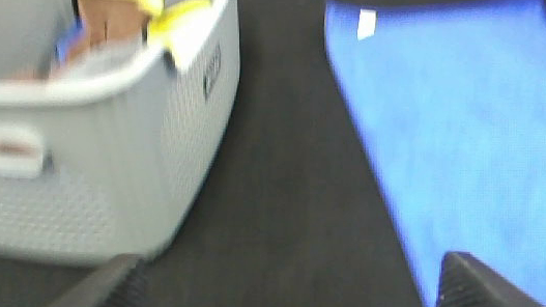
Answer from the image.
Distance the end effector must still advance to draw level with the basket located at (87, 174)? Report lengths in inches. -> 10 inches
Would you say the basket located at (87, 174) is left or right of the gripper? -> Left
